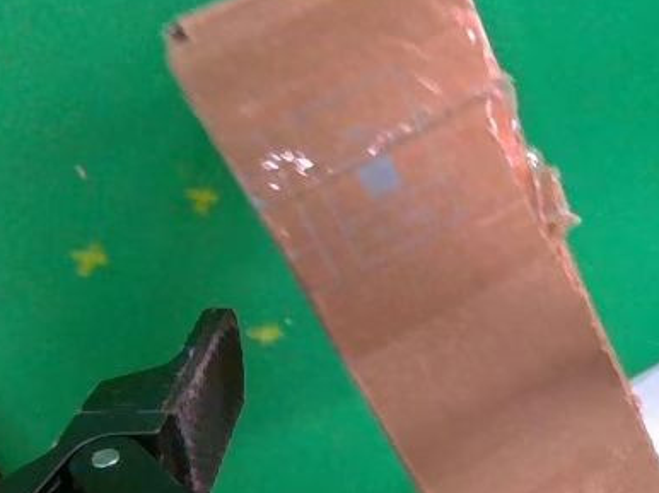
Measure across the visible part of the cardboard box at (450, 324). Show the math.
Actual span ≈ 4.8 cm
Opposite edges: (350, 371), (574, 266)
Span in pixels = sqrt((574 - 350)^2 + (371 - 266)^2) = 247 px
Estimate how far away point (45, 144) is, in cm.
31.6
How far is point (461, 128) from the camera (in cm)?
13.5
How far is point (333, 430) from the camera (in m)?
0.40
